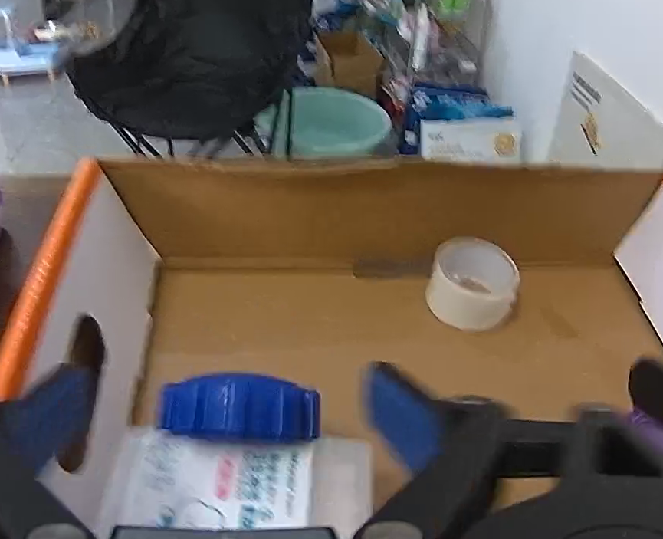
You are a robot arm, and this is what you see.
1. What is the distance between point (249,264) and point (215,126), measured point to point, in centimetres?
100.3 centimetres
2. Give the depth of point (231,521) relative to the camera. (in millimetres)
156 millimetres
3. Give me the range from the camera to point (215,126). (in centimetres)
123.0 centimetres
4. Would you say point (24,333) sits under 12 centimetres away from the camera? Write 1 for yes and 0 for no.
0
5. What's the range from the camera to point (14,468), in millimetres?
70 millimetres
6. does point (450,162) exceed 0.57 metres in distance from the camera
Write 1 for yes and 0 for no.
0
